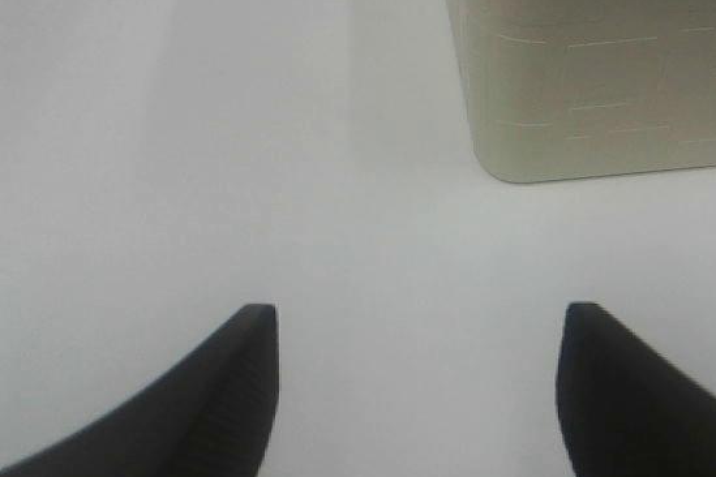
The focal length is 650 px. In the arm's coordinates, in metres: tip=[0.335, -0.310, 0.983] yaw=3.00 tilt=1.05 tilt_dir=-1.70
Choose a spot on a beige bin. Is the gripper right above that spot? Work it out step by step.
Beige bin: pixel (614, 61)
Spot straight below the gripper: below the picture
Error right in the picture ≈ 0.108 m
Error up in the picture ≈ 0.221 m
Picture right, in the arm's axes = (cos(yaw), sin(yaw)) = (cos(3.00), sin(3.00)) = (-0.990, 0.141)
Picture up, in the arm's axes = (-sin(yaw), cos(yaw)) = (-0.141, -0.990)
Move = error right * picture right + error up * picture up = 0.108 * (-0.990, 0.141) + 0.221 * (-0.141, -0.990) = (-0.138, -0.204) m
New position = tip + move = (0.335, -0.310) + (-0.138, -0.204) = (0.197, -0.514) m
Length of the move = sqrt((-0.138)^2 + (-0.204)^2) = 0.246 m
Lined up (within 0.02 m)? 0.246 >= 0.02, so no
